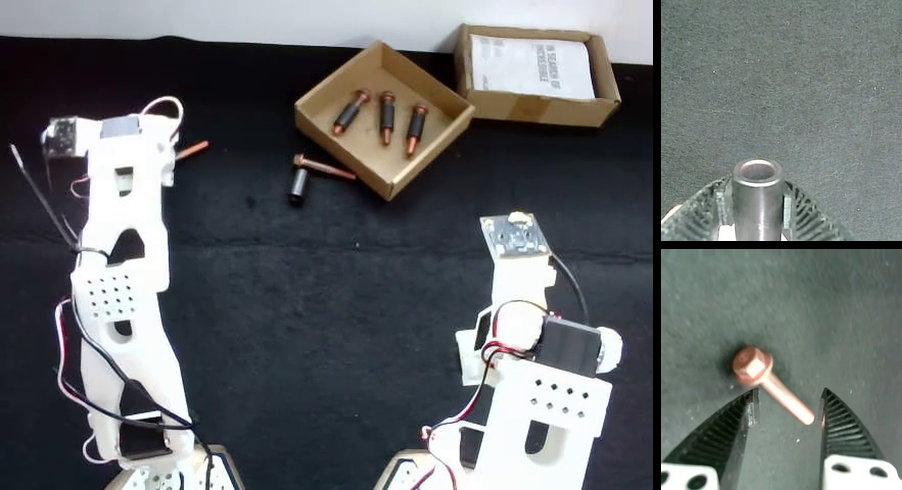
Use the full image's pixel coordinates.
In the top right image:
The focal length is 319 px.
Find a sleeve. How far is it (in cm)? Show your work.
Location: (759, 214)
Edges: (733, 210), (782, 210)
Size in the image = 782 - 733 = 49 px
Actual size: about 1.9 cm
Distance = focal length * actual size / size in the image = 319 * 1.9 / 49 = 12.4 cm
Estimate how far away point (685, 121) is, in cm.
22.2
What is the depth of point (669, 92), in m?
0.216
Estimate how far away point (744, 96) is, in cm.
21.8
